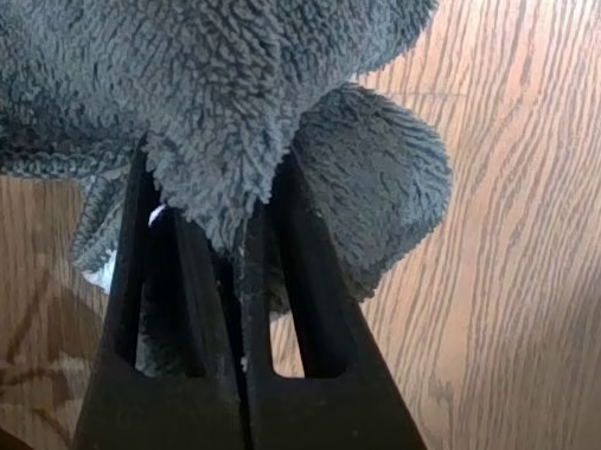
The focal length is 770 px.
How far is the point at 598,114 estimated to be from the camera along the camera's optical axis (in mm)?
496

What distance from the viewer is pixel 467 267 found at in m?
0.542

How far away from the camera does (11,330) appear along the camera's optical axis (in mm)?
518

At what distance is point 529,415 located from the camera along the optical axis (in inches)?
23.76

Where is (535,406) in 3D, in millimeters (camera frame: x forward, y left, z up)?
(600, -161, -128)

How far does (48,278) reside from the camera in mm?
502

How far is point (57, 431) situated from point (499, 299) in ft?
1.086

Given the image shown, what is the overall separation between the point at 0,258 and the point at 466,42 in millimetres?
323

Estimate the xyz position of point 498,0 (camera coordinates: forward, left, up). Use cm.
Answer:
(45.5, -10.9, 12.8)

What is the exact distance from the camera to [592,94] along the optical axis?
49.0 centimetres

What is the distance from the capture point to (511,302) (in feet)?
1.832

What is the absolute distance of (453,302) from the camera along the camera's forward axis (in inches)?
21.90

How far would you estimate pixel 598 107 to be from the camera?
494 millimetres

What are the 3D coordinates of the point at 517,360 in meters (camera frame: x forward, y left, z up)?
(0.581, -0.145, -0.093)

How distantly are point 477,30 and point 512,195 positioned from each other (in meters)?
0.113
